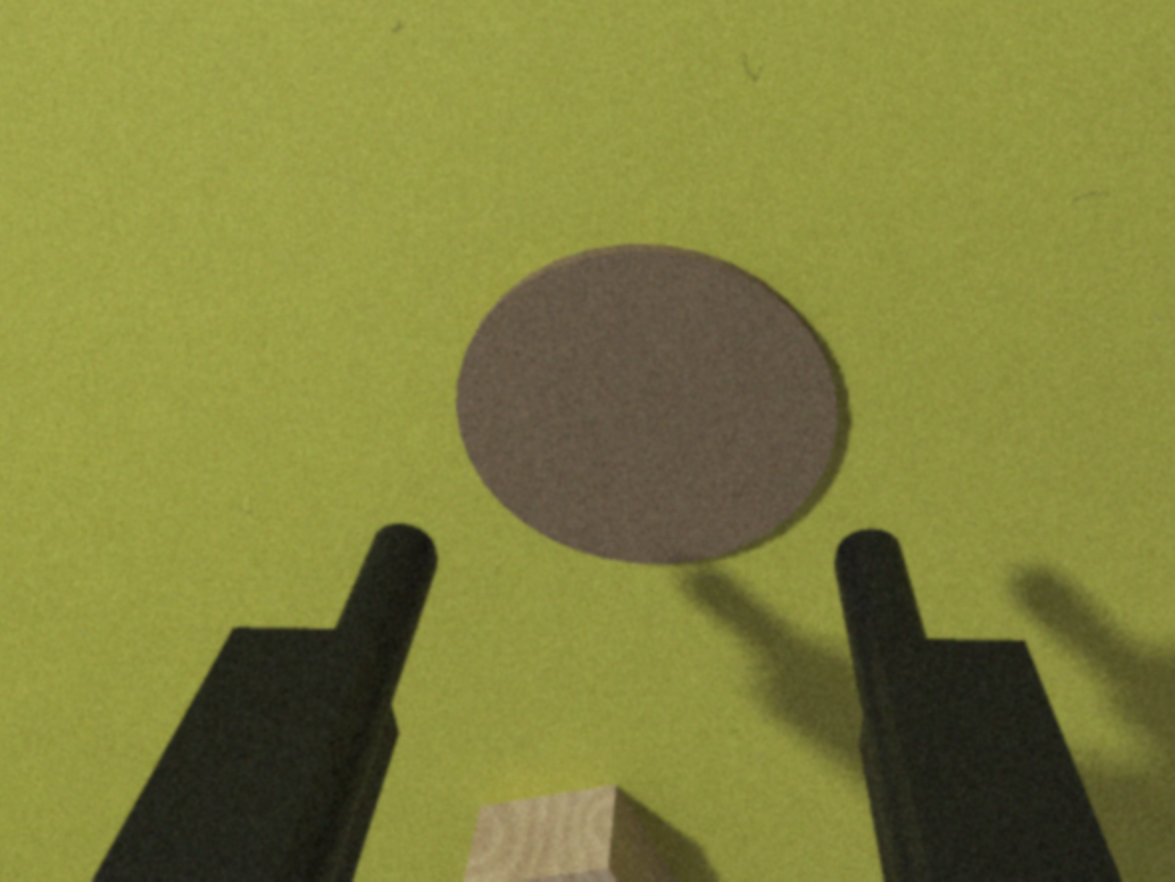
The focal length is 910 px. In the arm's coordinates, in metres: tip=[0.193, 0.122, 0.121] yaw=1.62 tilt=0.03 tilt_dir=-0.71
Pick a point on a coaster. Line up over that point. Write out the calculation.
Coaster: pixel (646, 403)
Spot straight below the gripper: (649, 400)
Gap right in the picture ≈ 0.000 m
Gap up in the picture ≈ 0.000 m
Picture right, in the arm's axes = (cos(yaw), sin(yaw)) = (cos(1.62), sin(1.62)) = (-0.049, 0.999)
Picture up, in the arm's axes = (-sin(yaw), cos(yaw)) = (-0.999, -0.049)
Move = gap right × picture right + gap up × picture up = 0.000 × (-0.049, 0.999) + 0.000 × (-0.999, -0.049) = (0.000, 0.000) m
Goal = tip + move = (0.193, 0.122) + (0.000, 0.000) = (0.193, 0.122) m
Length of the move = √(0.000² + 0.000²) = 0.000 m
Lined up before moving (within 0.02 m)? 0.000 < 0.02, so yes
